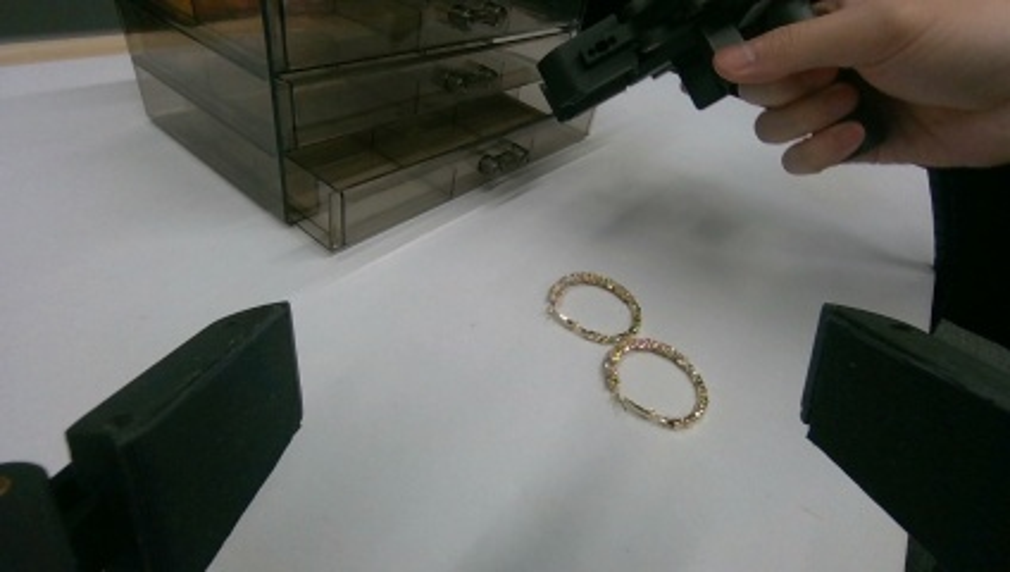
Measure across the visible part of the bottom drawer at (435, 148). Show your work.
True size ~ 4.6 cm
Endpoints: (424, 116), (451, 196)
Apparent size = sqrt((451 - 424)**2 + (196 - 116)**2) = 84 px
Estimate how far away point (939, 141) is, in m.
0.225
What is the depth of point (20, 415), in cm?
15.7
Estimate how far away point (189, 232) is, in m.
0.230
